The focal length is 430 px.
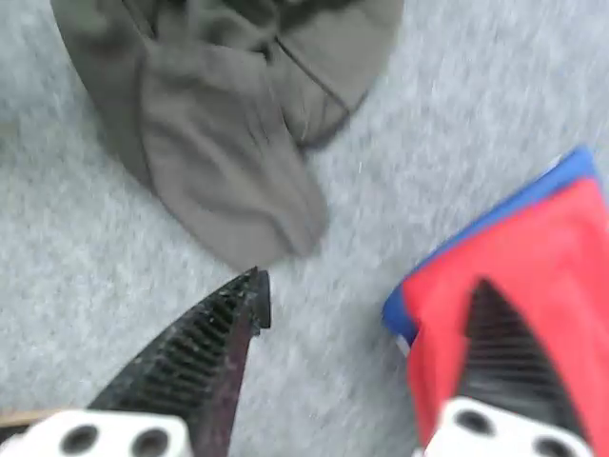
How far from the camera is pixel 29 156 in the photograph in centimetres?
22.7

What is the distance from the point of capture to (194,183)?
242 millimetres

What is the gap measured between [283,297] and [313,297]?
1.9 centimetres

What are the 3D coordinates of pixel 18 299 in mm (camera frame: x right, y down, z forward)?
(-151, 41, 234)

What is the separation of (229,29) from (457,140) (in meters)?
0.148

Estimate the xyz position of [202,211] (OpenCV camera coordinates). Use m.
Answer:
(-0.055, -0.007, 0.244)

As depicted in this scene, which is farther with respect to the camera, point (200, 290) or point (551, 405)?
point (200, 290)

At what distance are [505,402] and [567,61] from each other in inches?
10.47

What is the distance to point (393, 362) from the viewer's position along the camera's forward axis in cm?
27.2

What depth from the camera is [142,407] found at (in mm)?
80

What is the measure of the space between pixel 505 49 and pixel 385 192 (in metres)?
0.113

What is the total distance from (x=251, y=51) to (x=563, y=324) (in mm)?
209

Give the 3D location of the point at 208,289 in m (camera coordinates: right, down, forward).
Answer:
(-0.052, 0.038, 0.249)

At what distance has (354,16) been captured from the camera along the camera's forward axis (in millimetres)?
247

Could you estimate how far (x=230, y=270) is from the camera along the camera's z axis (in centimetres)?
25.0

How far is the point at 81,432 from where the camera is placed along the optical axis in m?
0.074

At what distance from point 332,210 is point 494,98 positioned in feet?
0.398

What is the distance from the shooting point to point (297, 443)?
0.267 m

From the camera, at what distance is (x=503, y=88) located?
26.6cm

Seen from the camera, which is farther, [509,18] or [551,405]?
[509,18]
